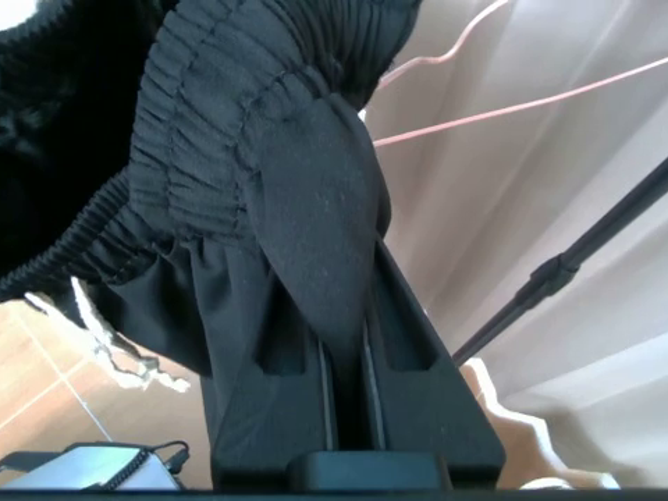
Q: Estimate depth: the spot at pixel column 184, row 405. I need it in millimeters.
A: 1131
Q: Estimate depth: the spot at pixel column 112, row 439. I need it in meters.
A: 1.06
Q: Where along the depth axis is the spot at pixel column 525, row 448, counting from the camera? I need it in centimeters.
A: 118
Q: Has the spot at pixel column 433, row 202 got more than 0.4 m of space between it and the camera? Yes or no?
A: yes
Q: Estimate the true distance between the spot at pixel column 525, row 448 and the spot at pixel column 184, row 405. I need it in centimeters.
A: 88
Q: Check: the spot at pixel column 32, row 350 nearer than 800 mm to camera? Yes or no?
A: no
